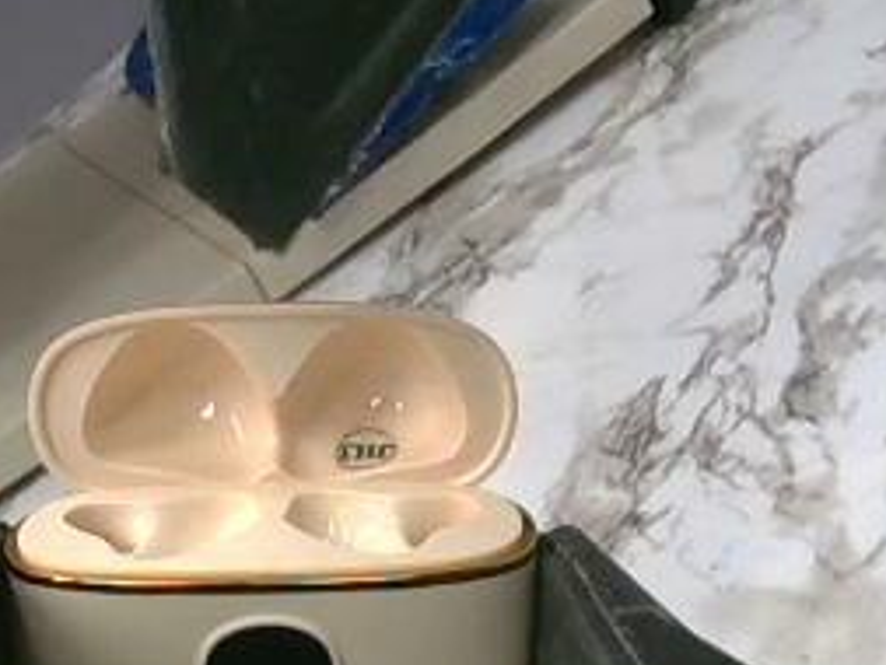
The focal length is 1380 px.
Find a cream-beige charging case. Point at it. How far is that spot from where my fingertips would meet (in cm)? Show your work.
Where the fingertips would meet: pixel (279, 564), depth ≈ 14.9 cm
Cream-beige charging case: pixel (278, 600), depth ≈ 12.8 cm
Ahead = object depth - fingertip depth = 12.8 - 14.9 = -2.1 cm
Right of the fingertips ≈ 0.1 cm
Down from the fingertips ≈ 0.1 cm
Distance = √(ahead² + right² + down²) = √((-2.1)² + 0.1² + 0.1²) = 2.1 cm
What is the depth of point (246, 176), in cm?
12.1
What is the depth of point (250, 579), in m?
0.128
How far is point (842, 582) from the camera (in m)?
0.384
